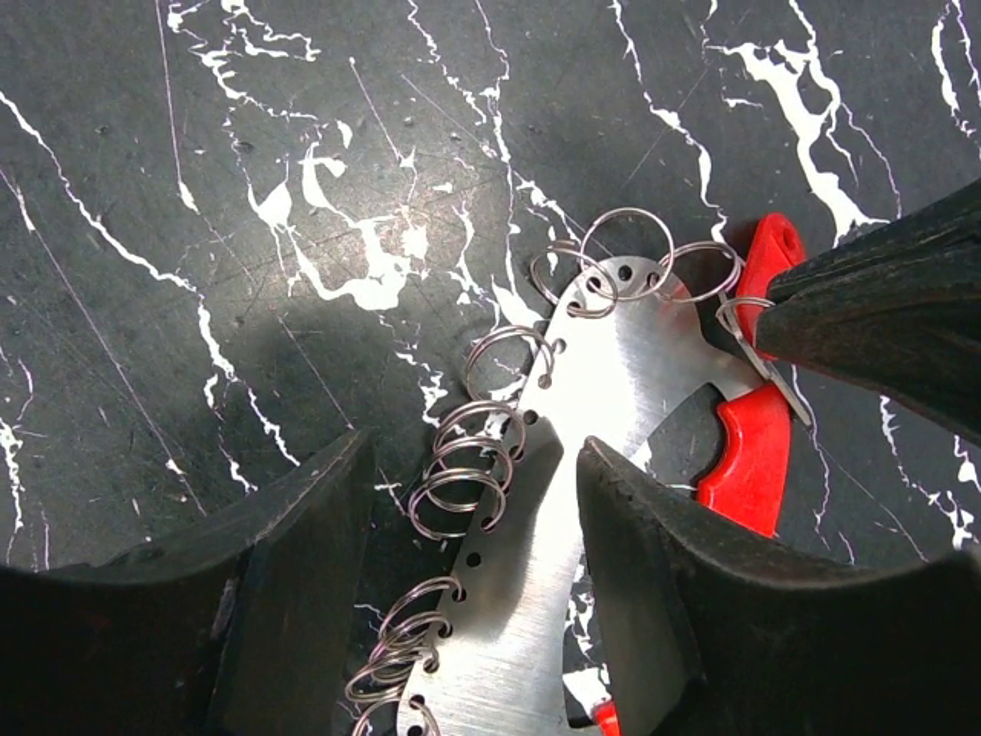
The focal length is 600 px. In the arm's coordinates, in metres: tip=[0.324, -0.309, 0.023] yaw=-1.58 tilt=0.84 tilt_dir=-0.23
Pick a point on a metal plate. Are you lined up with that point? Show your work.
Metal plate: pixel (632, 364)
Where the gripper would land, going straight down: (472, 448)
Error right in the image ≈ 0.045 m
Error up in the image ≈ 0.020 m
Image right, in the arm's axes = (cos(yaw), sin(yaw)) = (cos(-1.58), sin(-1.58)) = (-0.009, -1.000)
Image up, in the arm's axes = (-sin(yaw), cos(yaw)) = (1.000, -0.009)
Move = error right × image right + error up × image up = 0.045 × (-0.009, -1.000) + 0.020 × (1.000, -0.009) = (0.020, -0.045) m
Goal = tip + move = (0.324, -0.309) + (0.020, -0.045) = (0.344, -0.354) m
Distance to move = √(0.020² + (-0.045)²) = 0.049 m
Lined up (within 0.02 m)? 0.049 ≥ 0.02, so no
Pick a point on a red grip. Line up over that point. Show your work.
Red grip: pixel (744, 486)
Where the gripper would land, going straight down: (472, 448)
Error right in the image ≈ 0.079 m
Error up in the image ≈ -0.014 m
Image right, in the arm's axes = (cos(yaw), sin(yaw)) = (cos(-1.58), sin(-1.58)) = (-0.009, -1.000)
Image up, in the arm's axes = (-sin(yaw), cos(yaw)) = (1.000, -0.009)
Move = error right × image right + error up × image up = 0.079 × (-0.009, -1.000) + (-0.014) × (1.000, -0.009) = (-0.015, -0.079) m
Goal = tip + move = (0.324, -0.309) + (-0.015, -0.079) = (0.309, -0.388) m
Distance to move = √((-0.015)² + (-0.079)²) = 0.080 m
Lined up to begin with (within 0.02 m)? 0.080 ≥ 0.02, so no
